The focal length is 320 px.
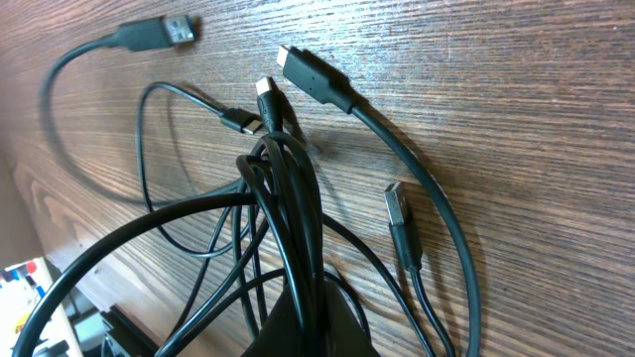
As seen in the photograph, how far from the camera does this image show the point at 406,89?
0.108 m

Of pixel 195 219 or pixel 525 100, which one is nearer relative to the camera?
pixel 525 100

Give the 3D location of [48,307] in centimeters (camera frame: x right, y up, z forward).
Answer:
(-7.3, -3.6, 8.7)

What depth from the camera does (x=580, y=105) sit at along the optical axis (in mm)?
82

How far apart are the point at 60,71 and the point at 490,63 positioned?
14.38 inches

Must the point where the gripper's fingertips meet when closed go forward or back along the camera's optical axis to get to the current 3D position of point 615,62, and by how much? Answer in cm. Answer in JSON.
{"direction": "back", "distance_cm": 1.9}

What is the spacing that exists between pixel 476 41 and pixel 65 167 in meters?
0.456

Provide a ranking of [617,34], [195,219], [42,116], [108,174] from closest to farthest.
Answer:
[617,34] < [195,219] < [108,174] < [42,116]

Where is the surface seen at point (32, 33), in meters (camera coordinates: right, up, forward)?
(-0.278, 0.143, 0.315)

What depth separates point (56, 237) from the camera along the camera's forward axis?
564 mm

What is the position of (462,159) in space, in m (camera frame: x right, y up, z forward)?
(0.048, 0.006, 0.104)

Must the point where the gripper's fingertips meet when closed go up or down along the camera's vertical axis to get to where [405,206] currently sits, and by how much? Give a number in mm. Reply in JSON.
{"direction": "up", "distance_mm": 24}

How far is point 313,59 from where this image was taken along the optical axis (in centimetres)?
12.7

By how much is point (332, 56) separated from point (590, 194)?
91mm

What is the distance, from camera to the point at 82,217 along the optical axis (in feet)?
1.348

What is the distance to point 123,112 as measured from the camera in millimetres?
243

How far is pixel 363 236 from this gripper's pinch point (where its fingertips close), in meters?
0.050

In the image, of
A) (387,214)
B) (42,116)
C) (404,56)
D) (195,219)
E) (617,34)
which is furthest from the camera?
(42,116)

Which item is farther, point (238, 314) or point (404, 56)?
point (238, 314)

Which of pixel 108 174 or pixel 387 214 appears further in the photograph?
pixel 108 174

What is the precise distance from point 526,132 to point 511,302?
59mm

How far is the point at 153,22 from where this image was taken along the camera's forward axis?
0.175m

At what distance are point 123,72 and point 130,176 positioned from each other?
0.090 metres

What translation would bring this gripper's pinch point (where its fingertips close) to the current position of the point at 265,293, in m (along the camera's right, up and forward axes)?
(-0.030, -0.037, 0.105)

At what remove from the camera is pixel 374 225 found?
0.437 ft

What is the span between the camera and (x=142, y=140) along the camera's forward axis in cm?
23.9
